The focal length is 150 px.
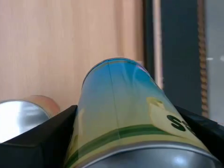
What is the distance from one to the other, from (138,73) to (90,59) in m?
0.152

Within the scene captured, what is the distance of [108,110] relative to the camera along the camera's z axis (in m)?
0.073

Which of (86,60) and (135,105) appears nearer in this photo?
(135,105)

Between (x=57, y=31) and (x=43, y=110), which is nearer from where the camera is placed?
(x=43, y=110)

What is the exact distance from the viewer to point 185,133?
6.4 cm

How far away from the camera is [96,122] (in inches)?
2.70

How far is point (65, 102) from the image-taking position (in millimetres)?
232

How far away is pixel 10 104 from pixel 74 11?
0.581ft

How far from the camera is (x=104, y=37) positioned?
25.1 cm

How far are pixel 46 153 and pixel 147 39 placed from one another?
285 mm

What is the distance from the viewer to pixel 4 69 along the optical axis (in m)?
0.212

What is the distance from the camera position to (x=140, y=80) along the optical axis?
0.097 m

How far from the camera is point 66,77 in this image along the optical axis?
233mm

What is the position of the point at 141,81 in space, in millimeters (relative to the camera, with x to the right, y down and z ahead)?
(19, -2, 97)

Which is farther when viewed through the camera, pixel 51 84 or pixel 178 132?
pixel 51 84

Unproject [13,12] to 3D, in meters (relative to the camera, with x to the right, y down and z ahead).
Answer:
(-0.143, -0.105, 0.218)

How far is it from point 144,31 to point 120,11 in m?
0.065
